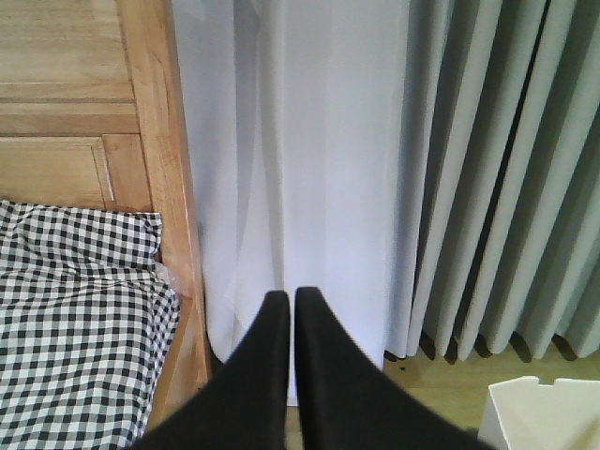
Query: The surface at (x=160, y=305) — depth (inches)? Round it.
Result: about 31 inches
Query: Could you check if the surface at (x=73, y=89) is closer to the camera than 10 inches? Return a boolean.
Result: false
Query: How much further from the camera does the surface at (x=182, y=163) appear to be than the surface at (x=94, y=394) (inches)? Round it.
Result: about 8 inches
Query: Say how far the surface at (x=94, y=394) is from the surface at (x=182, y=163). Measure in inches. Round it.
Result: about 15 inches
